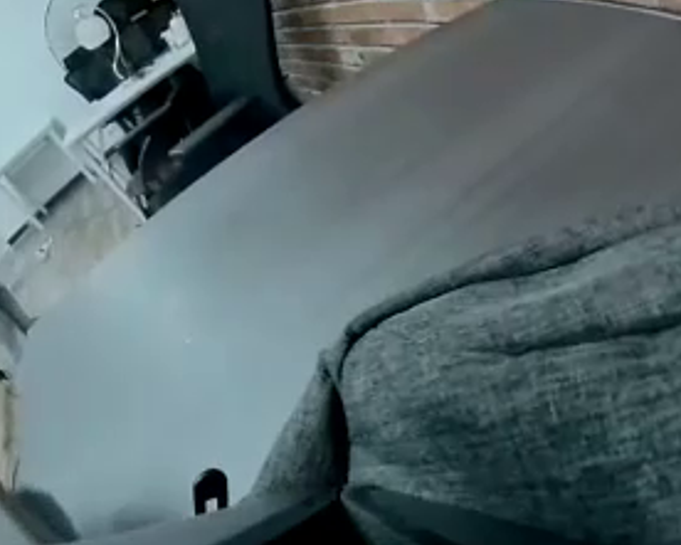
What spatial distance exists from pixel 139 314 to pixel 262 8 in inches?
33.30

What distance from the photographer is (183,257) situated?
1.024 feet

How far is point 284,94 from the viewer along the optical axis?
37.86 inches

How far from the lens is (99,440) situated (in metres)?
0.213

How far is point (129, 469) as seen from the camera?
0.189 metres

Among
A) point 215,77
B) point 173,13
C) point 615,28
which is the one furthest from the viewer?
point 173,13

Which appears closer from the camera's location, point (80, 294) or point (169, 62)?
point (80, 294)

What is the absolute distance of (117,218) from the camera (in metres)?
2.493

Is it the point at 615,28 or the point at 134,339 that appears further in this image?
the point at 615,28

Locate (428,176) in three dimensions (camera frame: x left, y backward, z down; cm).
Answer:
(-6.1, -25.7, -6.8)

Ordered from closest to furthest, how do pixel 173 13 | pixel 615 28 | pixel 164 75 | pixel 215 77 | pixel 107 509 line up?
1. pixel 107 509
2. pixel 615 28
3. pixel 215 77
4. pixel 164 75
5. pixel 173 13

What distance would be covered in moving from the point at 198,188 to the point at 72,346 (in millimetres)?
206

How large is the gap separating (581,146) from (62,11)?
150.42 inches

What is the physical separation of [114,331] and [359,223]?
22.0 centimetres

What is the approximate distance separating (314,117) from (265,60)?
64.7 cm

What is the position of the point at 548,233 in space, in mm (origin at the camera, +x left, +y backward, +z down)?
(-113, -189, -23)

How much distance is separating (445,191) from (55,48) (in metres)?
3.905

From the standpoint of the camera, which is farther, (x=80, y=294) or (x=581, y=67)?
(x=80, y=294)

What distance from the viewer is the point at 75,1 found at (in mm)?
2313

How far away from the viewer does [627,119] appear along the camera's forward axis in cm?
22.3

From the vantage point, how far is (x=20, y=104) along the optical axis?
276.6 cm

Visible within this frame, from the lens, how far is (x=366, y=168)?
29.0 centimetres

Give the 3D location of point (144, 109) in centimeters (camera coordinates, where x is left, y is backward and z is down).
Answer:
(89.9, -156.9, -76.5)
